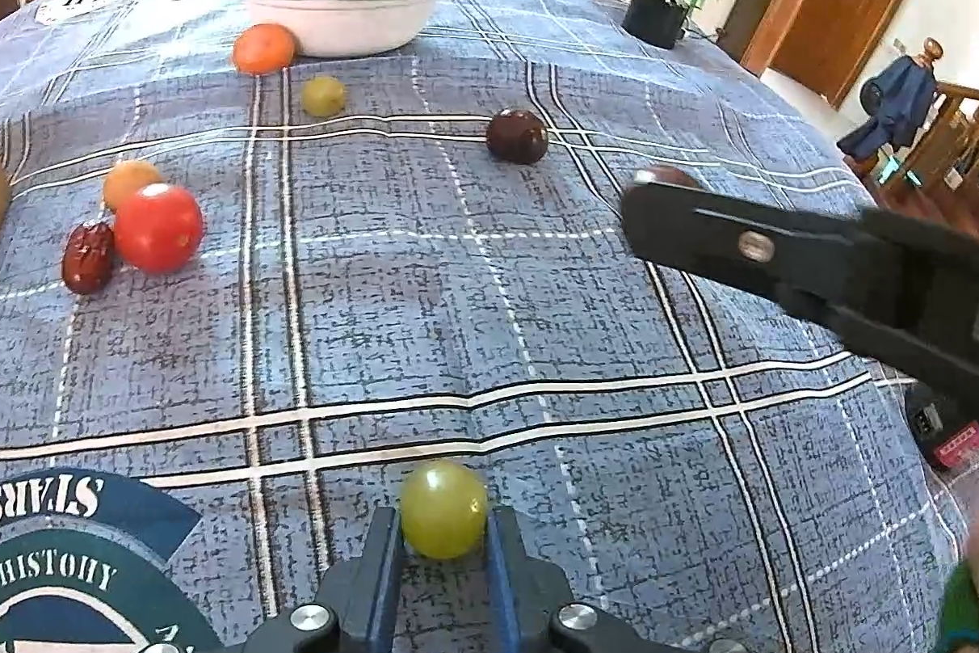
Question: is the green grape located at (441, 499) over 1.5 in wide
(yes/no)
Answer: no

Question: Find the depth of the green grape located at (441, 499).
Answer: approximately 4.6 in

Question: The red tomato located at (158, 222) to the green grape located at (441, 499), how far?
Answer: approximately 5.0 in

